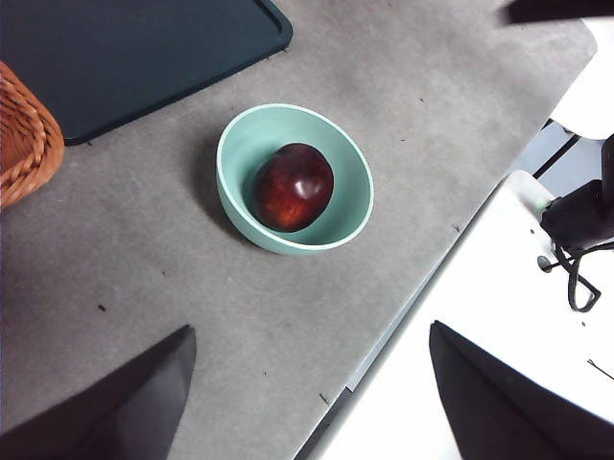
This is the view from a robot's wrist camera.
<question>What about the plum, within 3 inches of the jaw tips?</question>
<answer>No</answer>
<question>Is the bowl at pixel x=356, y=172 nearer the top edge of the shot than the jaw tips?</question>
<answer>Yes.</answer>
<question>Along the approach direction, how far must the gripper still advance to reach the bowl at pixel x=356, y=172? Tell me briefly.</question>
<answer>That'd be 9.2 inches.</answer>
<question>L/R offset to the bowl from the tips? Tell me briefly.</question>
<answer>Approximately 1.3 inches right.</answer>
